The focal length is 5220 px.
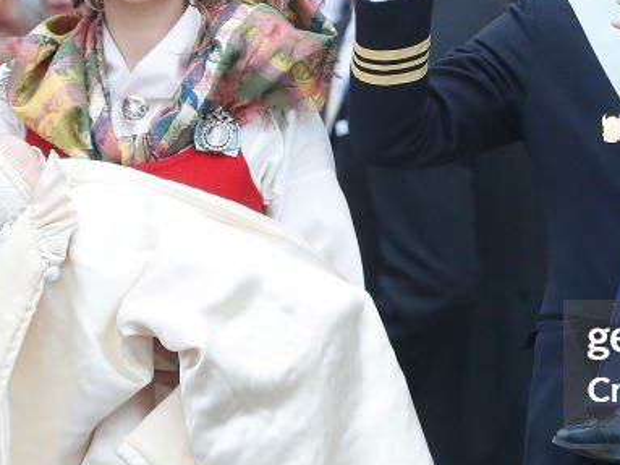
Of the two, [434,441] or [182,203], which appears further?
[434,441]

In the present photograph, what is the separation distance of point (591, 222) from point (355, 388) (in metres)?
0.56

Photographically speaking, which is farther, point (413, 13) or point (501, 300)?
point (501, 300)

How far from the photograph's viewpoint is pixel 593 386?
739 cm

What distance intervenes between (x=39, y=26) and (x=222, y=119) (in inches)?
18.0

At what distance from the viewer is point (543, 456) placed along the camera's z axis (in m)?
7.55

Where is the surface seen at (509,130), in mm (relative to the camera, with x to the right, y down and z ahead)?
(303, -155, 7924)

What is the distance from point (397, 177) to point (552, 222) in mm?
1778

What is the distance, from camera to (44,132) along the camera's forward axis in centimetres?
753

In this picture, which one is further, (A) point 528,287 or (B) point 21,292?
(A) point 528,287

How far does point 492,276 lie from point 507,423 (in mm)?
283

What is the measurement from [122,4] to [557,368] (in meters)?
0.86

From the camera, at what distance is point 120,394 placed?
7063mm

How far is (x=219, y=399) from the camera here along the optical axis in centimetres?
700

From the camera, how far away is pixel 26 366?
23.4 feet

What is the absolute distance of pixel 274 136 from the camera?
7.58m

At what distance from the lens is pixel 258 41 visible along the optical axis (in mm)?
7590

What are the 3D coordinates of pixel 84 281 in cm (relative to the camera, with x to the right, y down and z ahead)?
(-31, 7, 712)

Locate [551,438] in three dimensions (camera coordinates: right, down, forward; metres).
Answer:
(0.35, 0.30, 7.53)

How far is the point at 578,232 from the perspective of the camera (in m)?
7.62

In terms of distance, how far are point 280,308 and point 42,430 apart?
0.36 meters
